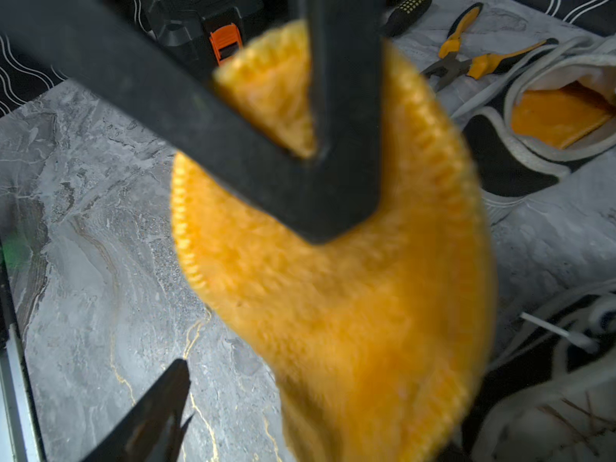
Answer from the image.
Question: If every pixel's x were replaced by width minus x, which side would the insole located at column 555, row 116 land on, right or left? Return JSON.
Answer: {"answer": "left"}

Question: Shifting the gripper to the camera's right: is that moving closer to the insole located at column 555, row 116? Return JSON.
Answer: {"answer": "yes"}

